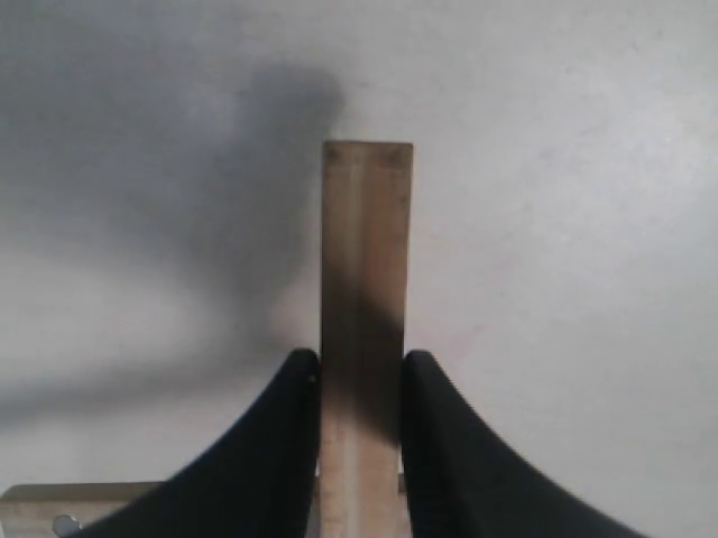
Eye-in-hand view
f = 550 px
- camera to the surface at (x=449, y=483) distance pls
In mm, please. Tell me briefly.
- The depth is 70mm.
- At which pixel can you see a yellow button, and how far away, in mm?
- I can't see the yellow button here.
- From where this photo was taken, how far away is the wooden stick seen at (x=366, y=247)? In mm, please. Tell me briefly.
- Close to 97mm.
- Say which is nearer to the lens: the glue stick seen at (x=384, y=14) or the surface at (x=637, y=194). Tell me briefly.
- There isn't a glue stick in this view.
